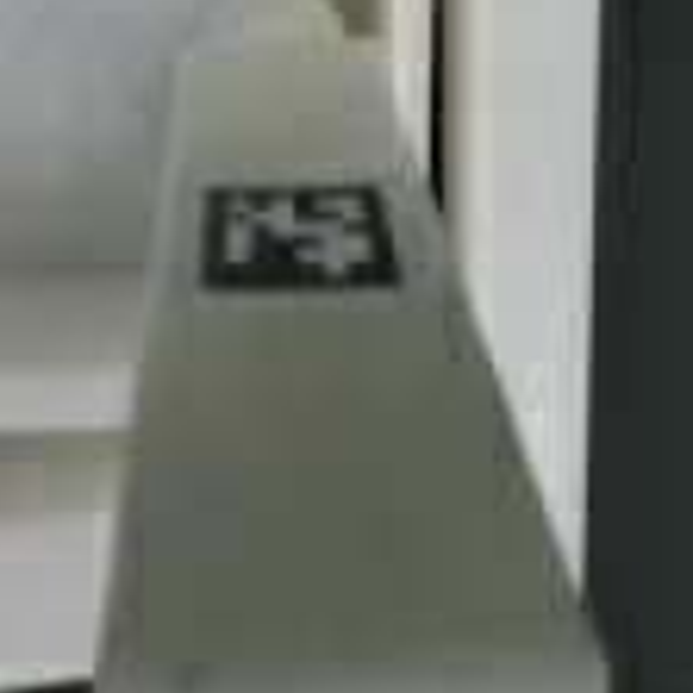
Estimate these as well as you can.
From the viewpoint of this photo, the spot at pixel (540, 402) is 0.182 m away.
The distance of the spot at pixel (96, 346) from the spot at pixel (458, 28) is about 0.075 m.
The 3D distance between the spot at pixel (689, 46) and the spot at pixel (540, 402) comes to 0.053 m.
Relative to the camera, the spot at pixel (96, 346) sits at a depth of 0.184 m.
Looking through the camera, the spot at pixel (458, 28) is about 0.168 m away.
The real-world distance between the spot at pixel (84, 15) and the spot at pixel (78, 421) is approximately 0.044 m.
